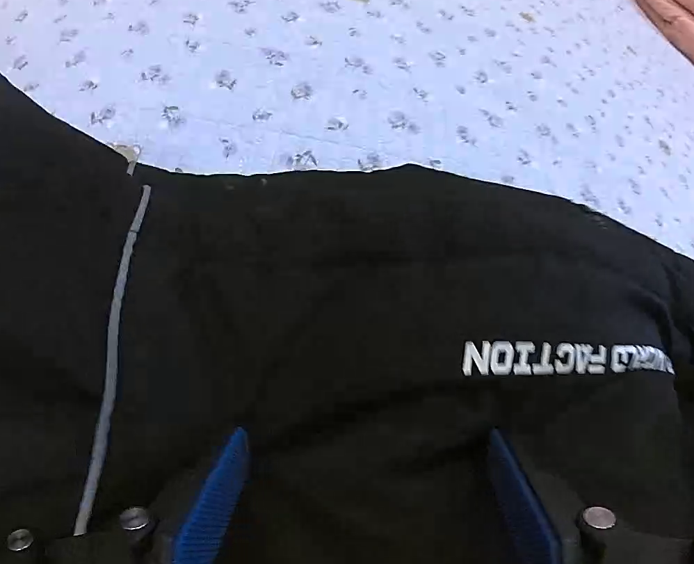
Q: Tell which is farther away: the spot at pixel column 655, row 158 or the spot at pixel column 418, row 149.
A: The spot at pixel column 655, row 158
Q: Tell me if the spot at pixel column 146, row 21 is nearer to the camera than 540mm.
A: Yes
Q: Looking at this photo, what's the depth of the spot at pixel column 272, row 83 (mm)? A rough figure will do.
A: Roughly 232mm
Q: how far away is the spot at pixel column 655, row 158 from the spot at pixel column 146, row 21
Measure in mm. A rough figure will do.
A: Roughly 468mm
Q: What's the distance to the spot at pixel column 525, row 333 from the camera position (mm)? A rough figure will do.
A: Roughly 129mm
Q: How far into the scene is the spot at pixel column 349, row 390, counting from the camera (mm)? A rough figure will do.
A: Roughly 123mm
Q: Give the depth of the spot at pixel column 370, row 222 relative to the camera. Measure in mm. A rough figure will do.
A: Roughly 142mm
